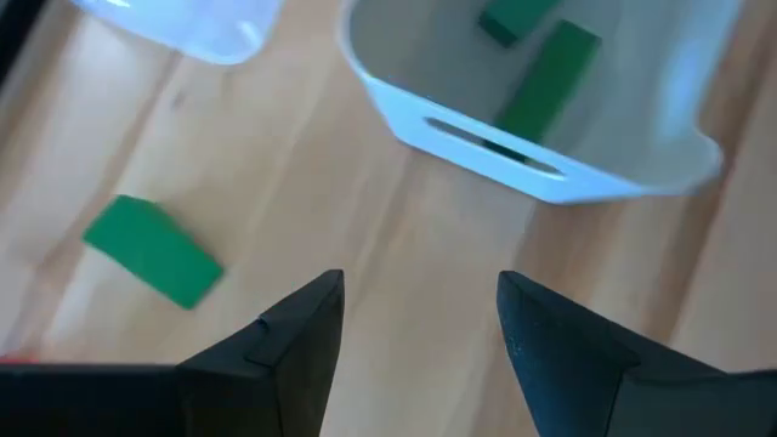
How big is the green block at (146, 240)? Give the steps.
True size ≈ 6.5 cm
Opposite edges: (103, 211), (212, 284)
Apparent size = √((212 − 103)² + (284 − 211)²) = 131 px
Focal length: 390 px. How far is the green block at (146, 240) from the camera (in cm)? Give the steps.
Depth = focal length × true size / apparent size = 390 × 6.5 / 131 = 19.4 cm
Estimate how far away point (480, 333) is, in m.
0.20
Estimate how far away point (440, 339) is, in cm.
20.6
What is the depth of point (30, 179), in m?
0.23
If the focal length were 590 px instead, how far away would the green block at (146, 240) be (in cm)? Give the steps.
Depth = focal length × true size / apparent size = 590 × 6.5 / 131 = 29.3 cm
